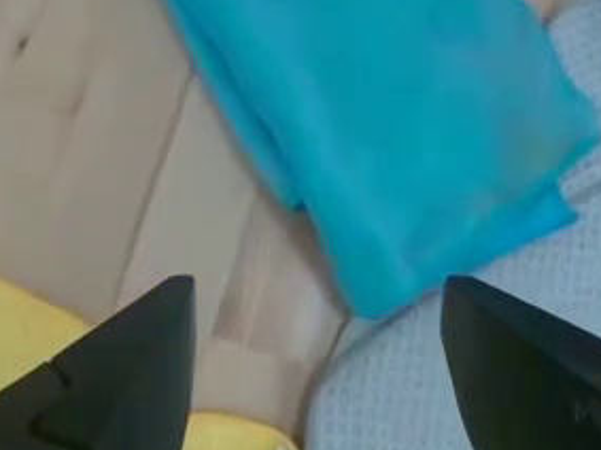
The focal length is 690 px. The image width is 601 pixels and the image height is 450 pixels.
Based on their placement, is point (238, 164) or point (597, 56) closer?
point (238, 164)

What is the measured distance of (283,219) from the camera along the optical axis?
1.042 feet

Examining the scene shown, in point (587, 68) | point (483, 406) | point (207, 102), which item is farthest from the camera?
point (587, 68)

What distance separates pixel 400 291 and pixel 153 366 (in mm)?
240

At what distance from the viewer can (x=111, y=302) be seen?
0.296m

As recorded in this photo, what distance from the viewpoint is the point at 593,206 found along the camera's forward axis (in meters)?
0.353

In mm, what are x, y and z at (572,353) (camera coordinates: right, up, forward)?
(30, -14, 79)

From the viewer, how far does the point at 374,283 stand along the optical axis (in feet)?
1.010

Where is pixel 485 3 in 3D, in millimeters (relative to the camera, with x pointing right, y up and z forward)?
(92, 111, 344)

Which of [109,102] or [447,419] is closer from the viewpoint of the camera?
[109,102]

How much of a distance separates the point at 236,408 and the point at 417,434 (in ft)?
0.272

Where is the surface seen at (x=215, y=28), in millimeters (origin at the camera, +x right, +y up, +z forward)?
(-39, 90, 309)

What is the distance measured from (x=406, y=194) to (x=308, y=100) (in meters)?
0.061

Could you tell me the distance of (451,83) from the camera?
0.337 metres

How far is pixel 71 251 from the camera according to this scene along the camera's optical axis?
11.56 inches

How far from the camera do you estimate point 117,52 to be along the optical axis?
0.307m

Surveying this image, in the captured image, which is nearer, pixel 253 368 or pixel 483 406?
pixel 483 406

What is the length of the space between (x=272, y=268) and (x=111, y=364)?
241mm

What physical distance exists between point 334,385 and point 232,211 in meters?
0.090

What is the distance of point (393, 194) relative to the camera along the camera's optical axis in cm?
31.6

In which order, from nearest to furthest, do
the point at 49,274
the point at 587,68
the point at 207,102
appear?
the point at 49,274 → the point at 207,102 → the point at 587,68

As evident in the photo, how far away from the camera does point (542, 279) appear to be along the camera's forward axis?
34.3 centimetres

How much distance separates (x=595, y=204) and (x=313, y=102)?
154mm
